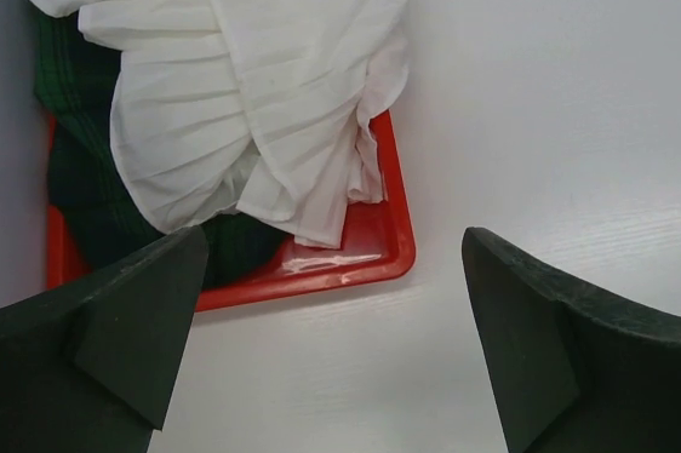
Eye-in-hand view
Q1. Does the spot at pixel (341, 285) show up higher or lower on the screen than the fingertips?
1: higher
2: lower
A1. 2: lower

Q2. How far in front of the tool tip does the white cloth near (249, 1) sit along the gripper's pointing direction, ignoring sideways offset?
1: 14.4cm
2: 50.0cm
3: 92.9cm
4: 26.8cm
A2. 4: 26.8cm

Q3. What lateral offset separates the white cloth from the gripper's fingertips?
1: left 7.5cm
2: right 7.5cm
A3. 1: left 7.5cm

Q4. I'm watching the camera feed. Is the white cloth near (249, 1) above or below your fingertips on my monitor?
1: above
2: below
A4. 1: above

